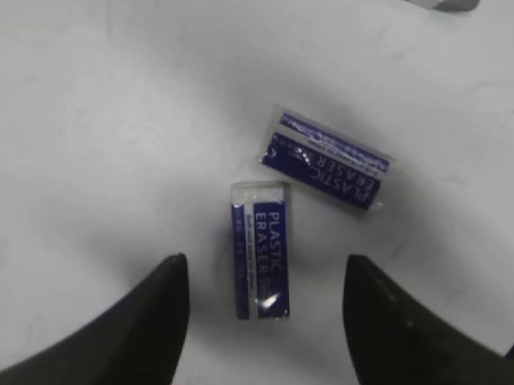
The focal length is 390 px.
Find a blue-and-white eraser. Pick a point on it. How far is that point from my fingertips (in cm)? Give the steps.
Where the fingertips would meet: pixel (266, 293), depth ≈ 12.0 cm
Blue-and-white eraser: pixel (259, 208), depth ≈ 14.4 cm
Forward = object depth - fingertip depth = 14.4 - 12.0 = 2.4 cm
Right of the fingertips ≈ -0.2 cm
Down from the fingertips ≈ -2.4 cm
Distance = √(forward² + right² + down²) = √(2.4² + (-0.2)² + (-2.4)²) = 3.4 cm
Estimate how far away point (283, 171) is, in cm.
14.6
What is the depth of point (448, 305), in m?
0.165
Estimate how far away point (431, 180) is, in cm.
15.7
